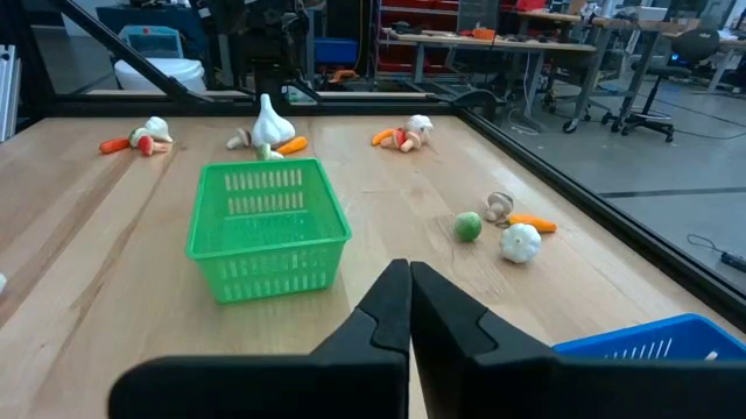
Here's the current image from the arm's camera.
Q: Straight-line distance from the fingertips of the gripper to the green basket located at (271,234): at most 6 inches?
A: nope
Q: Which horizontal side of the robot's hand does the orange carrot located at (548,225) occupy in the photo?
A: right
